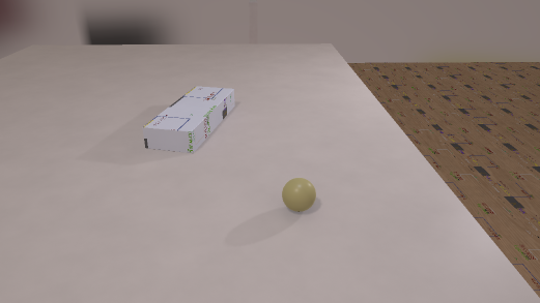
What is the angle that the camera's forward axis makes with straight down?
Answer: About 65 degrees.
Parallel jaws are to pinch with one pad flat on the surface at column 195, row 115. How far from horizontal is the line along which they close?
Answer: About 90 degrees.
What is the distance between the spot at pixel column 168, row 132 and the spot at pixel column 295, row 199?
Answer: About 0.254 meters.
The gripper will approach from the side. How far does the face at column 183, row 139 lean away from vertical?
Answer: About 0 degrees.
